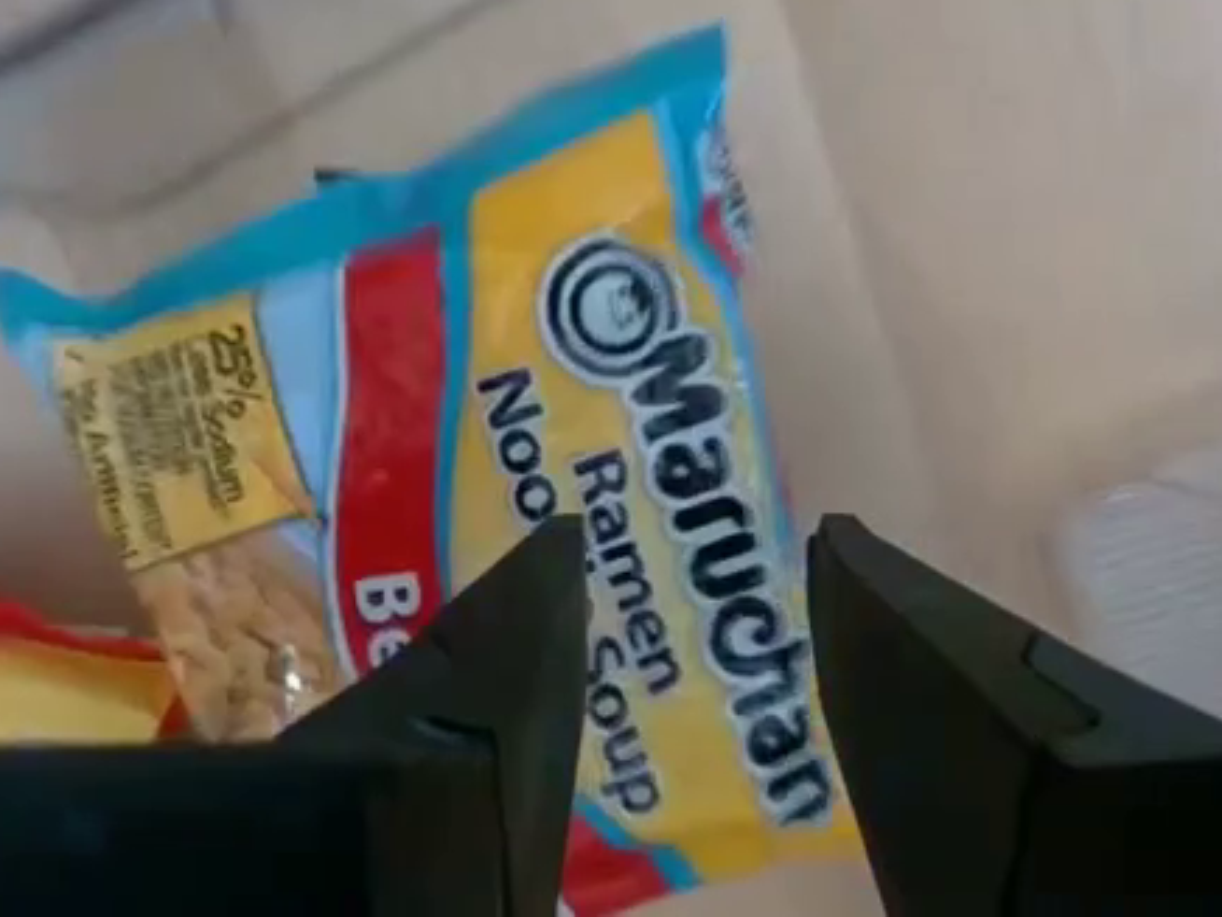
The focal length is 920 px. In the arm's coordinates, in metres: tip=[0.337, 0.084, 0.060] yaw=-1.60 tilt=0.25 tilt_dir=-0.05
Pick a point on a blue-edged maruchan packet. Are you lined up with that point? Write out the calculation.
Blue-edged maruchan packet: at (575, 469)
Going straight down, the gripper lands at: (698, 519)
Offset right in the image: about -0.018 m
Offset up in the image: about 0.007 m
Image right, in the arm's axes = (cos(yaw), sin(yaw)) = (cos(-1.60), sin(-1.60)) = (-0.029, -1.000)
Image up, in the arm's axes = (-sin(yaw), cos(yaw)) = (1.000, -0.029)
Move = offset right * image right + offset up * image up = -0.018 * (-0.029, -1.000) + 0.007 * (1.000, -0.029) = (0.008, 0.018) m
New position = tip + move = (0.337, 0.084) + (0.008, 0.018) = (0.345, 0.102) m
Distance to move = sqrt(0.008^2 + 0.018^2) = 0.01970 m
Lined up (within 0.02 m)? 0.01970 < 0.02, so yes
